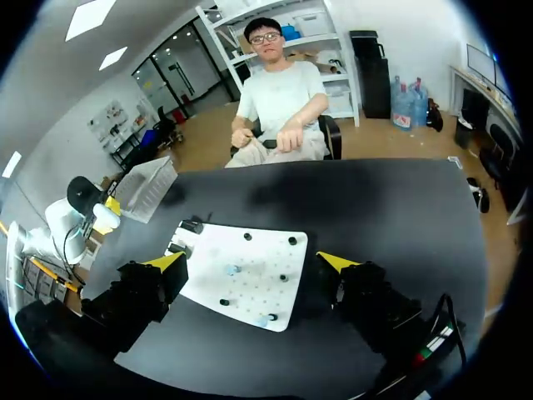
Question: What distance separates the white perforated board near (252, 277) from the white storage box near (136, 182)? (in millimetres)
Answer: Approximately 744mm

